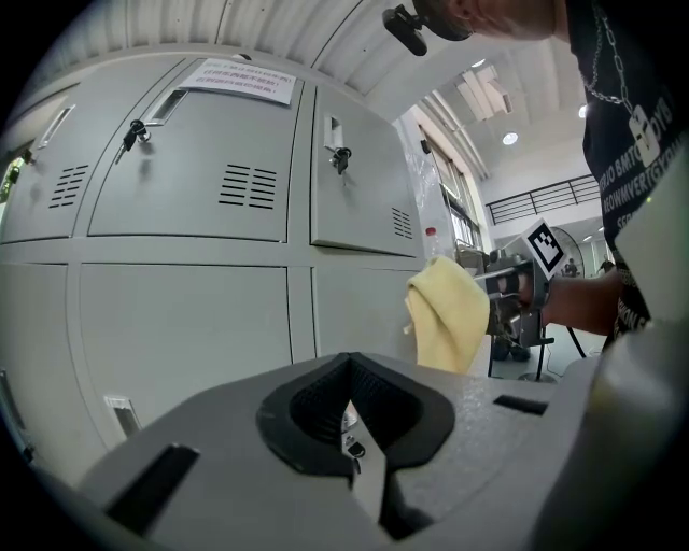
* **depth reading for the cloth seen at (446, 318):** 14 centimetres
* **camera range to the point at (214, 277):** 15 centimetres
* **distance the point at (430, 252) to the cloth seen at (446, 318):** 38 centimetres
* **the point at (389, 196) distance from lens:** 32 centimetres
